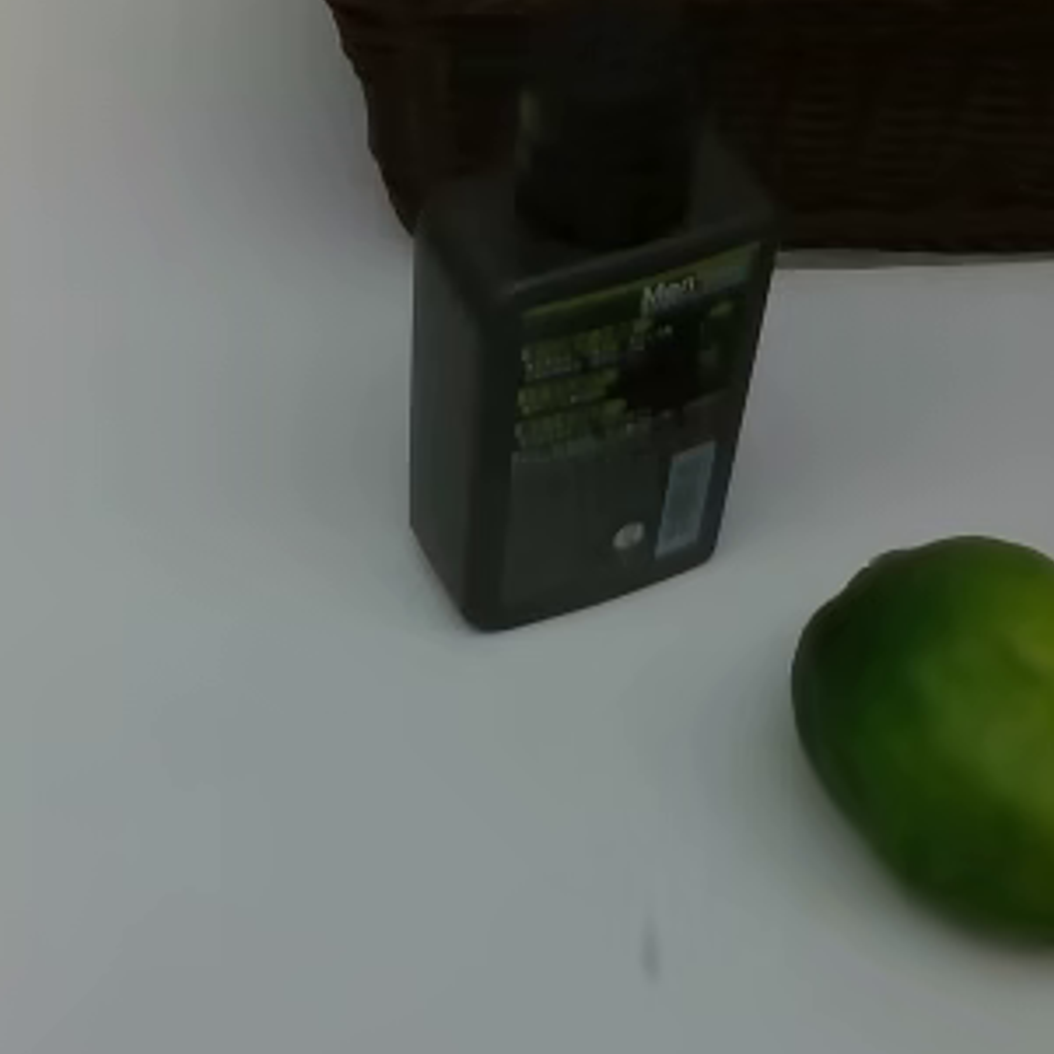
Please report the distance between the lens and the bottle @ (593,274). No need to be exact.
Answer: 33cm
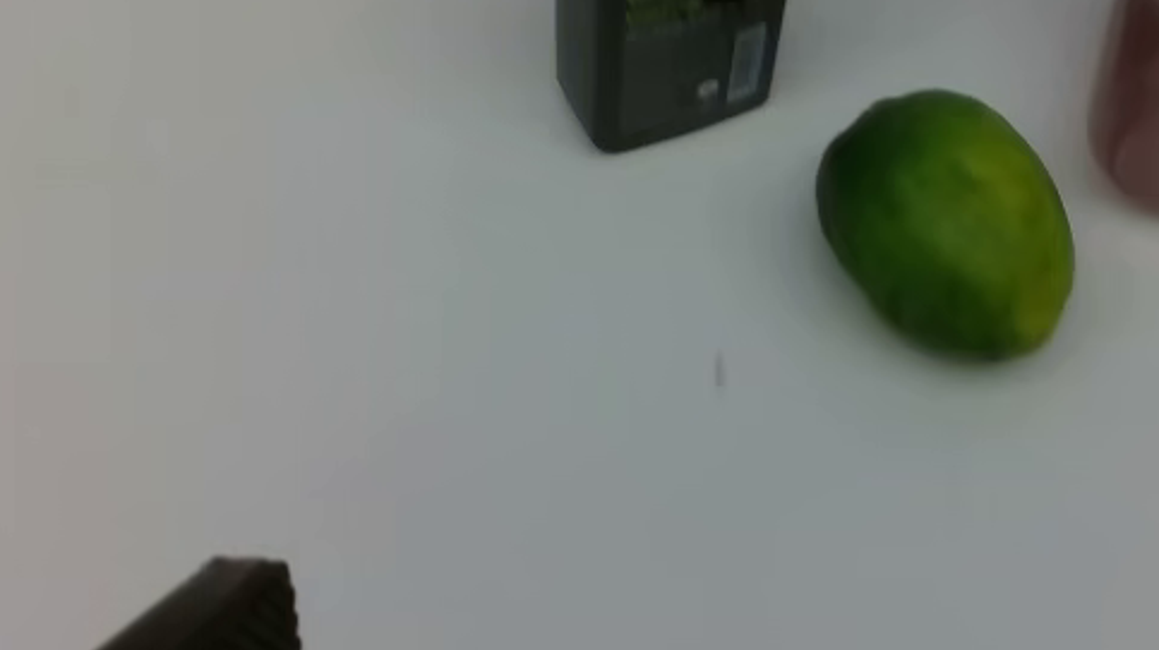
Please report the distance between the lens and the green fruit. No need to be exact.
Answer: 33cm
